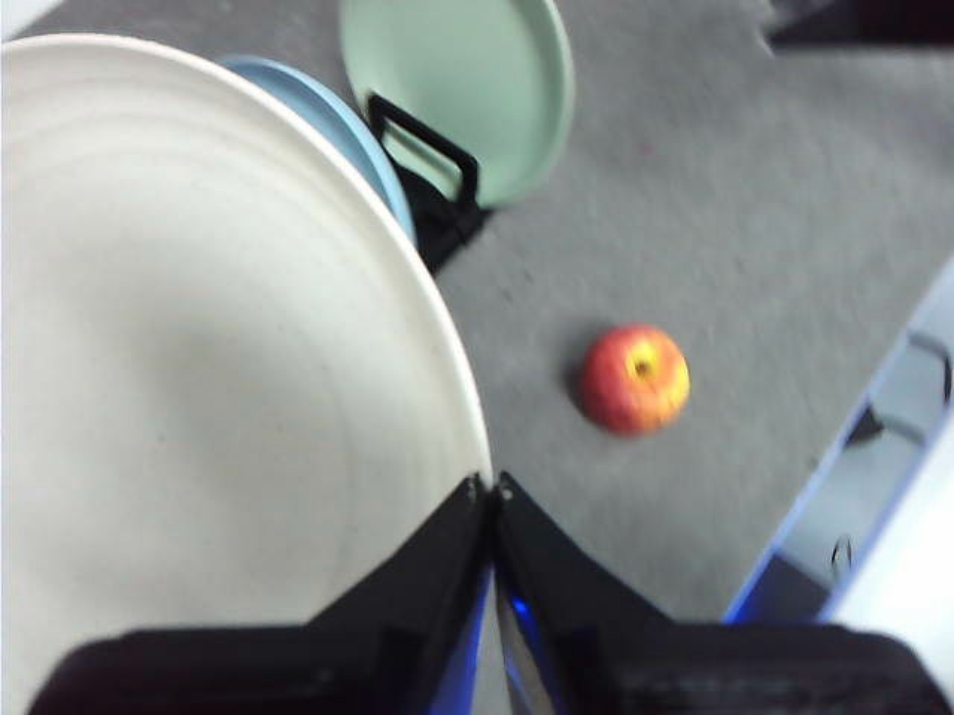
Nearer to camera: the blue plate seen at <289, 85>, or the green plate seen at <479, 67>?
blue plate
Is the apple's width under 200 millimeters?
yes
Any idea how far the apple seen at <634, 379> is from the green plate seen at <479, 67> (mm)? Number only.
253
